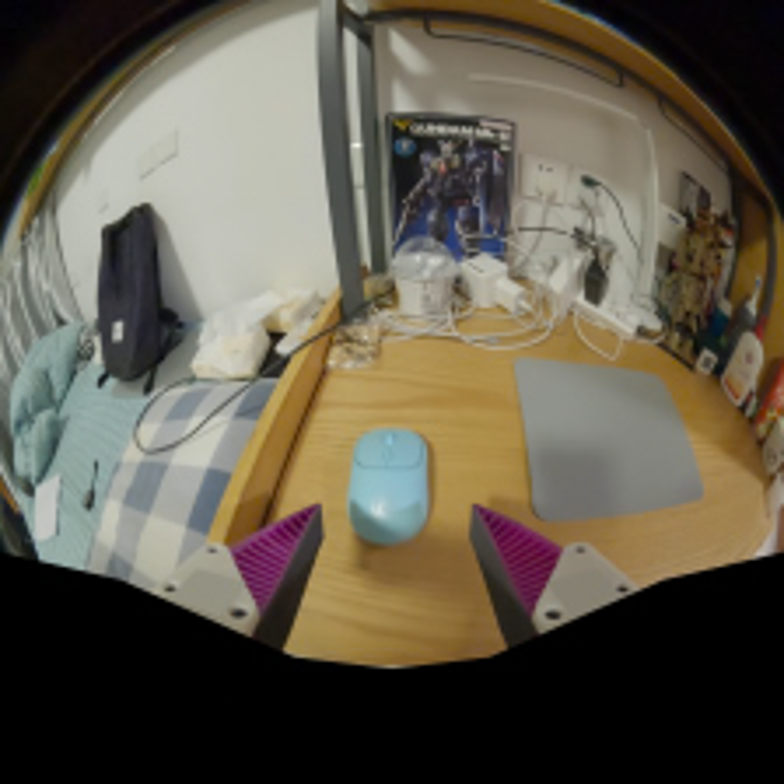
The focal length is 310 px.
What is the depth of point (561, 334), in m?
0.404
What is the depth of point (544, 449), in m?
0.274
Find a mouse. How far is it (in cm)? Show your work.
Pixel: (383, 484)
Edges: (351, 486), (428, 486)
Span in pixels = 428 - 351 = 77 px
Actual span ~ 6.2 cm
Depth = focal length * actual span / span in pixels = 310 * 6.2 / 77 = 25.0 cm
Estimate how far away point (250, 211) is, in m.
0.534
